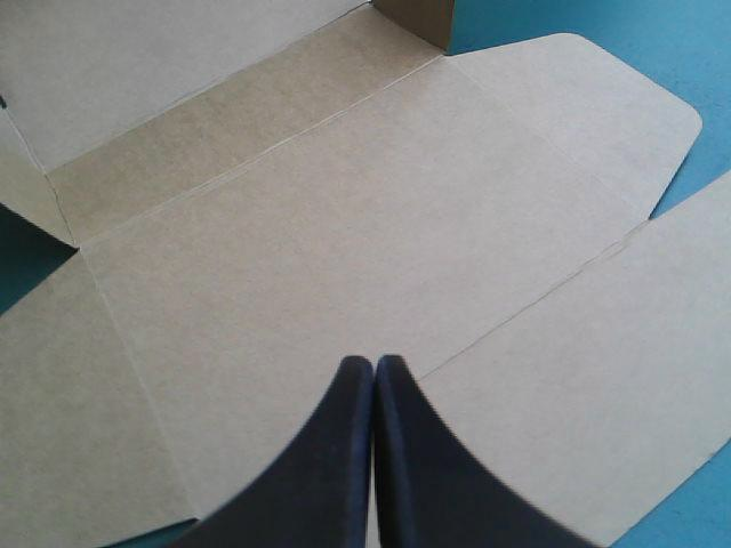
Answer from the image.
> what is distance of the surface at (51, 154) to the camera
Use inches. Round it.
16 in.
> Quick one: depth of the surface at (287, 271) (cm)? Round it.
Looks like 31 cm.
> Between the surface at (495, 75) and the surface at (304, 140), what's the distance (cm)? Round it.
16 cm
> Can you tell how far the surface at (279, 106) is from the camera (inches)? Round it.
Depth: 17 in.
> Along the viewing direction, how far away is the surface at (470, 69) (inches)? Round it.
About 17 in from the camera.
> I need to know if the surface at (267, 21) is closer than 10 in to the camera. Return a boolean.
false
